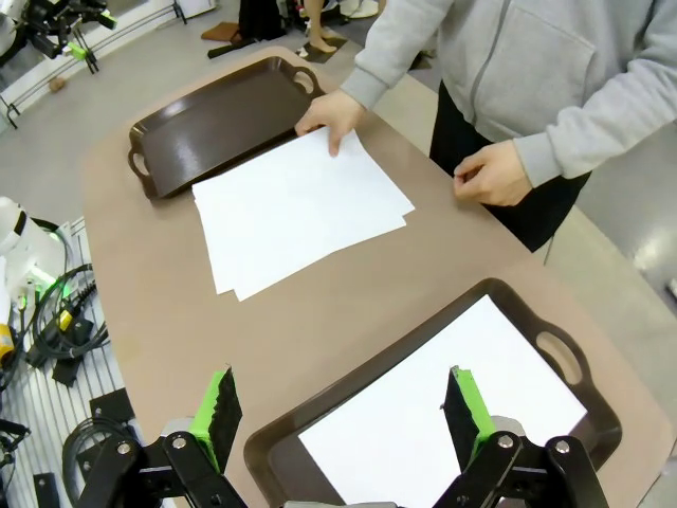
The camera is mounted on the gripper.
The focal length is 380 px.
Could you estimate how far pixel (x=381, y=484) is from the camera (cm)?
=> 38.4 cm
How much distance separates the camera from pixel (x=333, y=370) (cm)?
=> 46.5 cm
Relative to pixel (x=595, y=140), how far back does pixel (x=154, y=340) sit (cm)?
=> 10.6 cm
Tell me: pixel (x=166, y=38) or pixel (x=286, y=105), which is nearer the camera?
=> Pixel (x=286, y=105)
